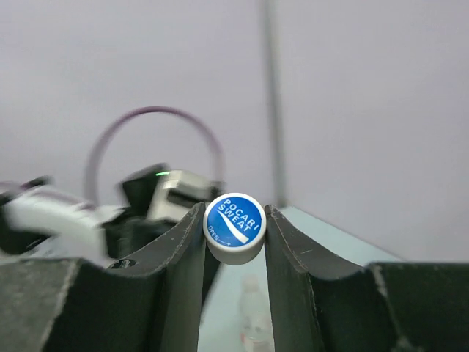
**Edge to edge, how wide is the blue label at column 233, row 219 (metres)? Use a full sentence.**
The blue label at column 233, row 219 is roughly 0.023 metres across.

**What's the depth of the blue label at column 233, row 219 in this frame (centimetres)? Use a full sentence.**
From where the picture was taken, the blue label at column 233, row 219 is about 12.5 centimetres away.

